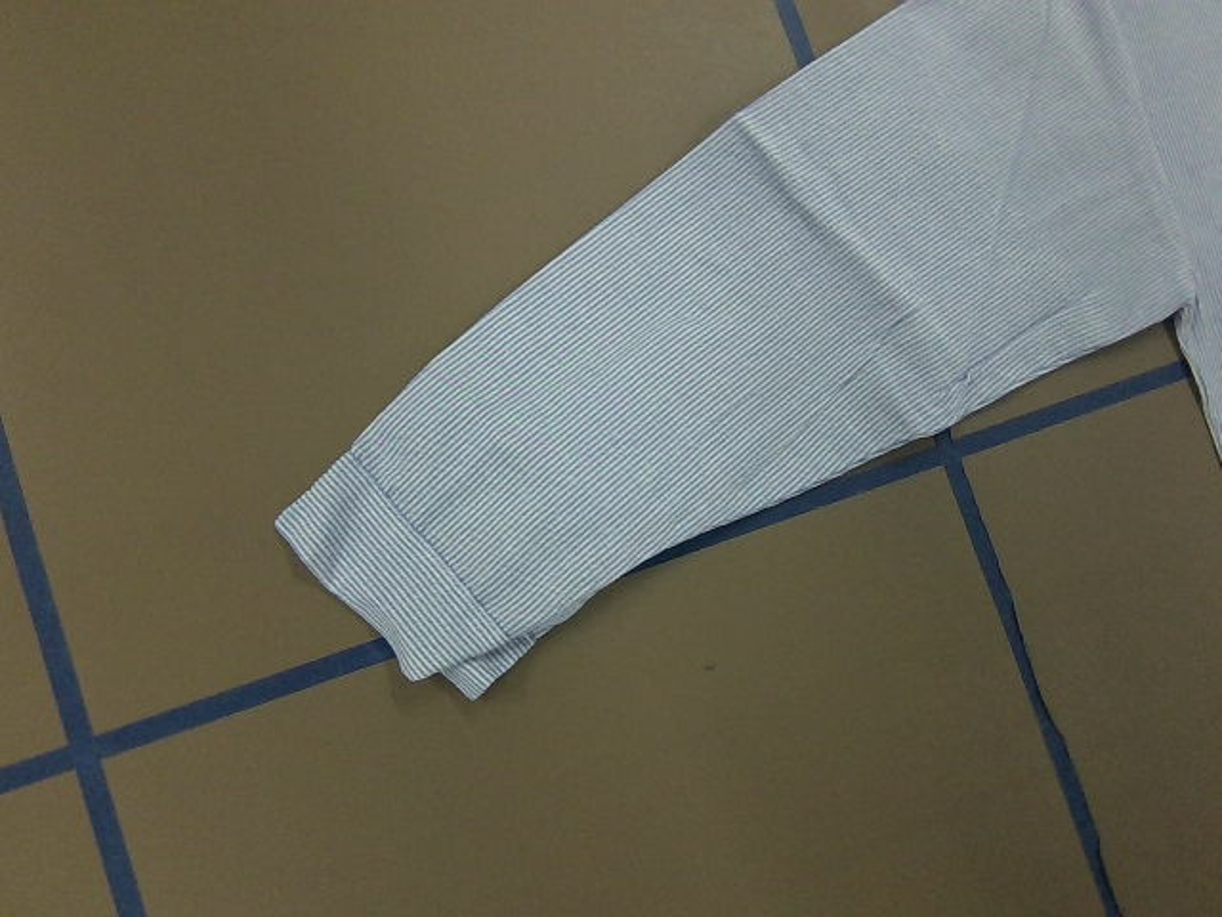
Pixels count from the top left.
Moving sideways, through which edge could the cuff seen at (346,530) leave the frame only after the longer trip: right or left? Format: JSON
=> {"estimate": "right"}
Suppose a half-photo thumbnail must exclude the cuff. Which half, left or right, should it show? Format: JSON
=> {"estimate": "right"}
